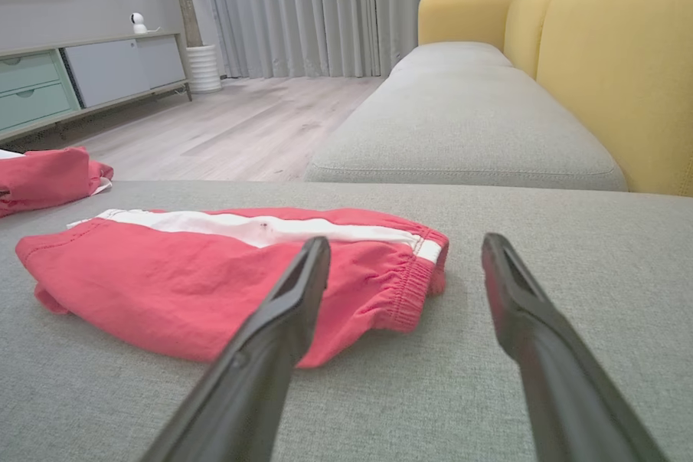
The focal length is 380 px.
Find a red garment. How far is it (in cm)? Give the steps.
Pixel: (216, 278)
Edges: (37, 284), (444, 289)
Apparent size = √((444 - 37)² + (289 - 284)²) = 407 px
Physical size ≈ 28.1 cm
Depth = focal length · physical size / apparent size = 380 · 28.1 / 407 = 26.2 cm
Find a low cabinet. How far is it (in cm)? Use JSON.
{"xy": [25, 86], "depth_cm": 172.7}
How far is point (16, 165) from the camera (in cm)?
40.1
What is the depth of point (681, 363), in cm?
21.4
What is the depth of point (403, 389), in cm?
20.4
